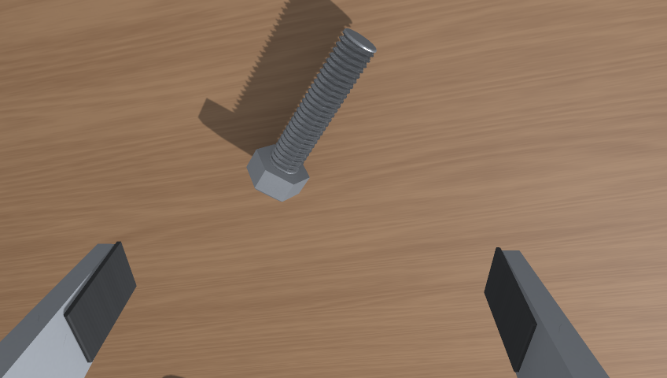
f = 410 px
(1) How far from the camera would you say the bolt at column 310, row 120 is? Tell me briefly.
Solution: 178 millimeters, roughly.
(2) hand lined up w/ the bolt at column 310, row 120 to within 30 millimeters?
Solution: yes
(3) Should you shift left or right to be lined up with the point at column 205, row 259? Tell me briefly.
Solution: From what I can see, left.
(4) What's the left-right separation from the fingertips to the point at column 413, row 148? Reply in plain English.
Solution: For the point at column 413, row 148: 45 millimeters to the right.
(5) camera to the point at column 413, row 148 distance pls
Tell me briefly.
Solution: Roughly 204 millimeters from the viewpoint.
